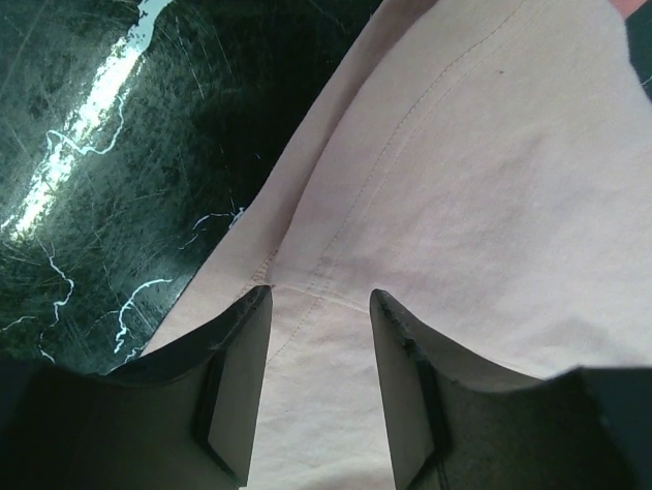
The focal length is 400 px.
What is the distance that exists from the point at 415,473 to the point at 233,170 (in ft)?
0.350

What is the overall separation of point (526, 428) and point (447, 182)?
129mm

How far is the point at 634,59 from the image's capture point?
157mm

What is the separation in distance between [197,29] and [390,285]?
4.69 inches

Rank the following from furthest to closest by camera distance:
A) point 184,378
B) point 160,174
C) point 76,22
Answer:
point 160,174 > point 76,22 > point 184,378

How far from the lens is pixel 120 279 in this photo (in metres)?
0.147

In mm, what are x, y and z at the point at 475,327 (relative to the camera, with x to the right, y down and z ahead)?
(74, 41, 198)

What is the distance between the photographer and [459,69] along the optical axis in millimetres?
137

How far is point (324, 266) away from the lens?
0.538 ft

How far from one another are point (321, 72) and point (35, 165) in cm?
9.6

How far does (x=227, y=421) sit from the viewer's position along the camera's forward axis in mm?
88

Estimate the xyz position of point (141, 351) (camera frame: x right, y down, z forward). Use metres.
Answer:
(-0.075, 0.043, 0.162)

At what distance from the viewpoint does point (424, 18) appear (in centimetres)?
12.7

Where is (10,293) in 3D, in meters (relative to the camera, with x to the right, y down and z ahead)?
(-0.111, 0.017, 0.140)

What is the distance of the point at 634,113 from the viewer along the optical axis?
6.35 inches

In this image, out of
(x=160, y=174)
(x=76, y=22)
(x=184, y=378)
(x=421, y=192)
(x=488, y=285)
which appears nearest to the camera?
(x=184, y=378)

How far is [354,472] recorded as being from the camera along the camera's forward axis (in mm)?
224

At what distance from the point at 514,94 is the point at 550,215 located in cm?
6.3

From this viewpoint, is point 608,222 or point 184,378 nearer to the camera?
point 184,378

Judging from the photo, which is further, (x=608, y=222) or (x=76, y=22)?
(x=608, y=222)

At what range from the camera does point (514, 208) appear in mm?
173

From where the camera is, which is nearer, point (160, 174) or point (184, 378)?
point (184, 378)

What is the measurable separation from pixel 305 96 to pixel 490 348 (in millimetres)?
156
